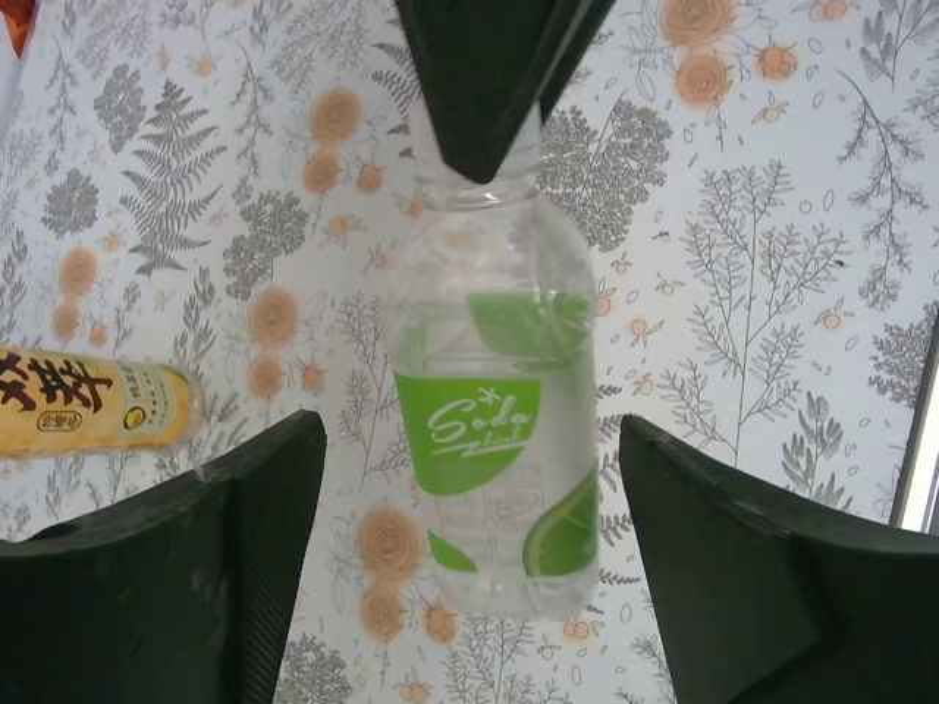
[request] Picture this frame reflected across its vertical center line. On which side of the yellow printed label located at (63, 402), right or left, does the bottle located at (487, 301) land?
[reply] left
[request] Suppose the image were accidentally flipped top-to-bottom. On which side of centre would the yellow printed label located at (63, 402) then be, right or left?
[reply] left
